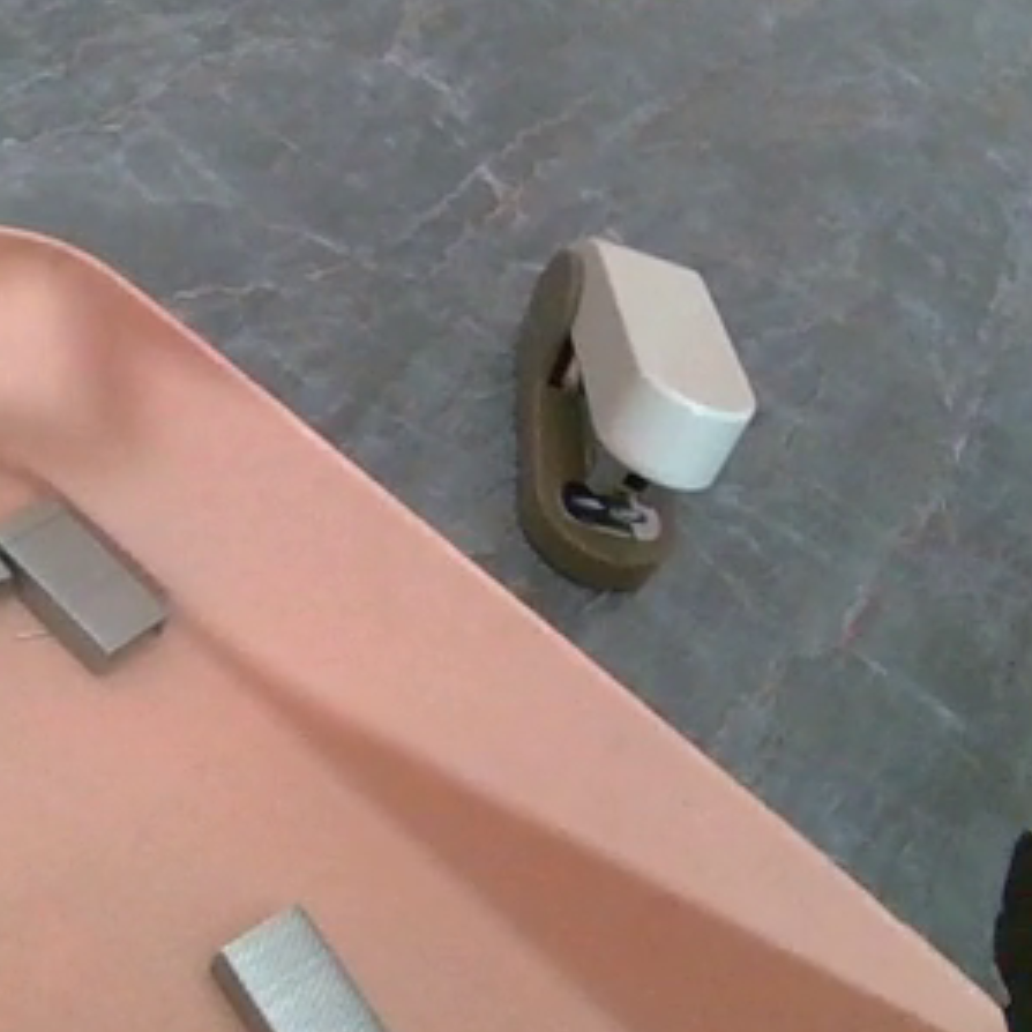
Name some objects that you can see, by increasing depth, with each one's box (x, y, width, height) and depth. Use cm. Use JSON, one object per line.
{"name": "white plastic object", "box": [571, 239, 184, 253], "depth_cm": 21.2}
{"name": "white stapler", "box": [516, 239, 239, 350], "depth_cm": 21.7}

